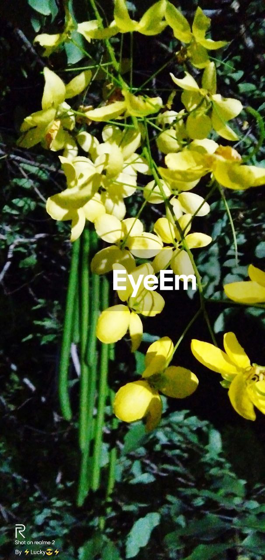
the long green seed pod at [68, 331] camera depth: 398 millimetres.
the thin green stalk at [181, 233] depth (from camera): 294 millimetres.
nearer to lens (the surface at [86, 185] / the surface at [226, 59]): The surface at [86, 185].
